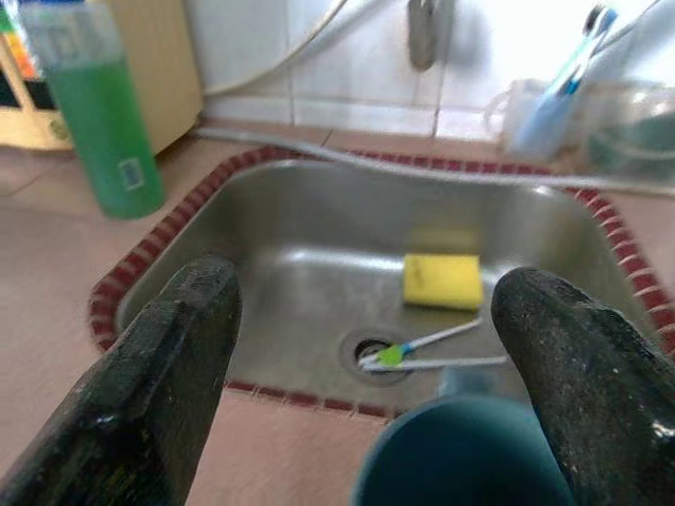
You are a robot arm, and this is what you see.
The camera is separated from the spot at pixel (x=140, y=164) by 37.8cm.
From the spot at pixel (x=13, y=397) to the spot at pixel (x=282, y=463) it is 16.7cm.
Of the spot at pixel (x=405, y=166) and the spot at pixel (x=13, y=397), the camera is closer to the spot at pixel (x=13, y=397).
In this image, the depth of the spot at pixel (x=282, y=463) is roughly 21.4cm.
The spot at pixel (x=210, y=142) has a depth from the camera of 53.2cm.
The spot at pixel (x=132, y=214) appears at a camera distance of 39.3cm.
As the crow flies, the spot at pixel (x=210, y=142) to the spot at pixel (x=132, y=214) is 17.5cm.
